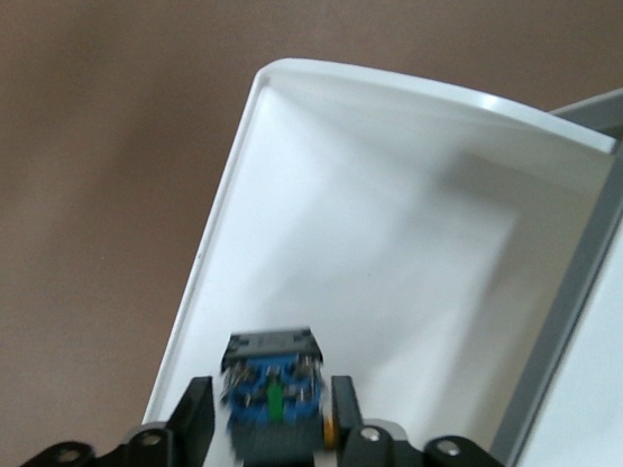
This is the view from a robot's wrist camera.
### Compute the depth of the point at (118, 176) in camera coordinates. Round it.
39 centimetres

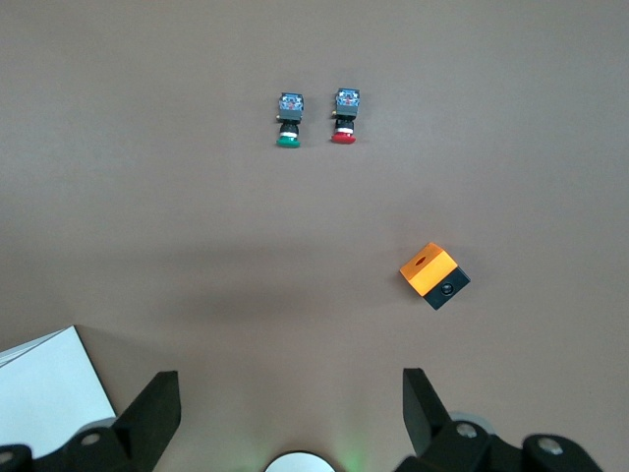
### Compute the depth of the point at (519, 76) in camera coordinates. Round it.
60 centimetres

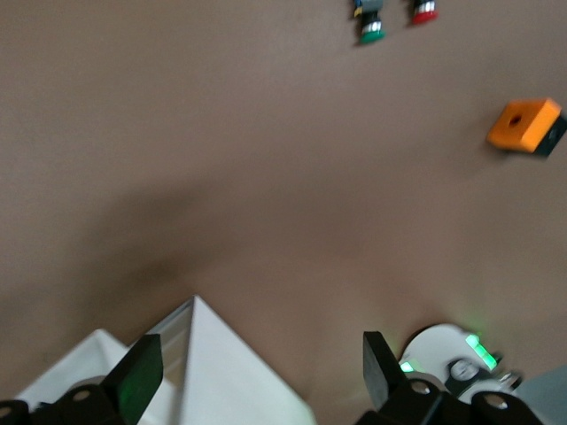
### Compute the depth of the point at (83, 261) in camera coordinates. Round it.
55 centimetres

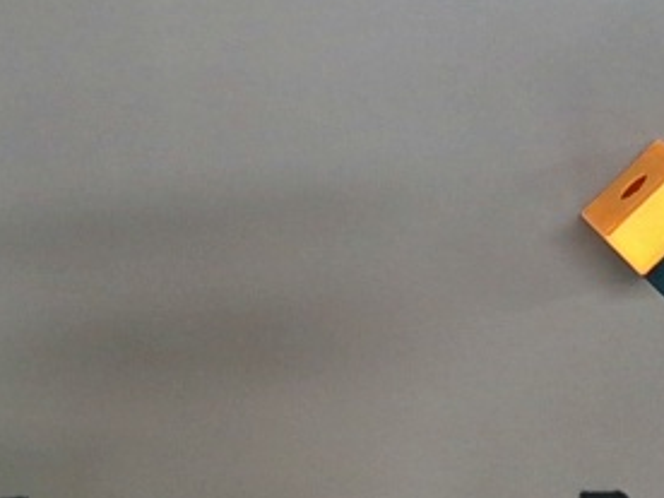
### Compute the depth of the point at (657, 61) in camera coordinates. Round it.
60 centimetres

